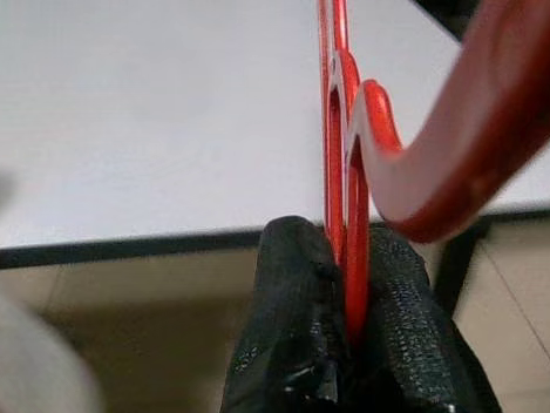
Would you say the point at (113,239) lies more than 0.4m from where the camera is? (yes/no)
No.
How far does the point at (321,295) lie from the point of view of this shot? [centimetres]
Maybe 6.5cm.
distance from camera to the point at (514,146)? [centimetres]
The camera is 4.5cm from the point at (514,146).
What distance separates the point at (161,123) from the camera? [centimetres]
That's 36.0cm.
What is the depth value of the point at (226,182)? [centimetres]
It's 30.1cm away.
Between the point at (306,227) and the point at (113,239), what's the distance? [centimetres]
They're about 20.4cm apart.
